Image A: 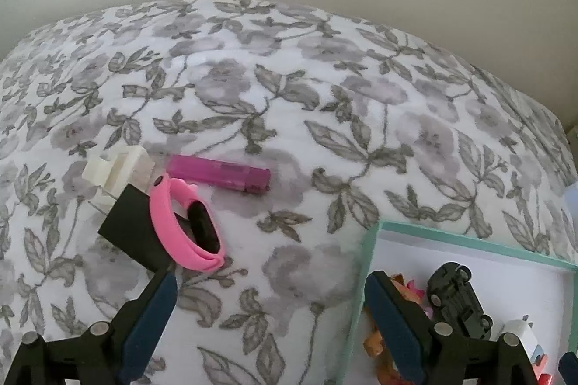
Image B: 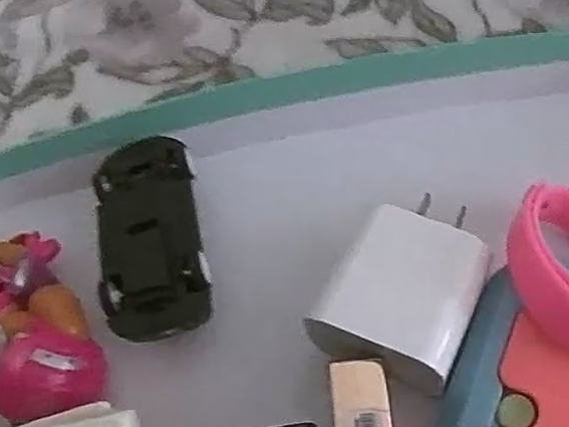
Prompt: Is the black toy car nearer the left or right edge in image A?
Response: right

